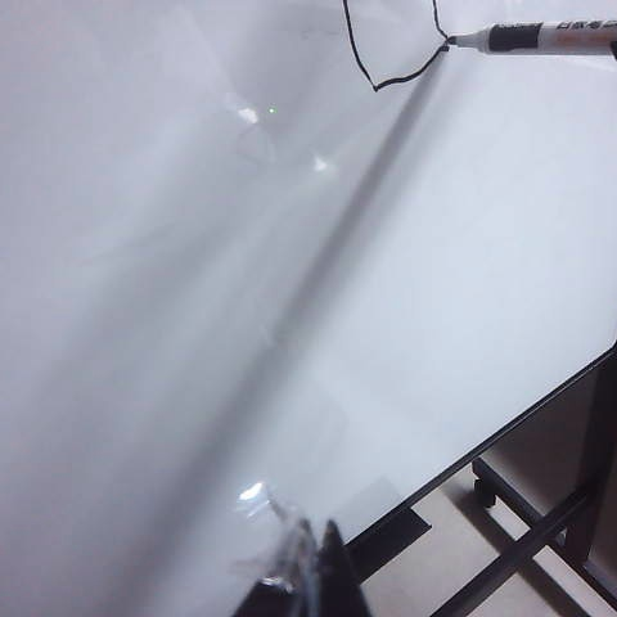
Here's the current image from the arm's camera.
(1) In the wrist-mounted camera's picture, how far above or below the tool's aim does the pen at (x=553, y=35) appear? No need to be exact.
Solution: 2 inches up
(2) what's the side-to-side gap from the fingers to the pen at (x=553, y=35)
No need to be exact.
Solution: 4 inches right
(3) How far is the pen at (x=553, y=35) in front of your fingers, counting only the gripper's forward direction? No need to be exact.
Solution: about 9 inches
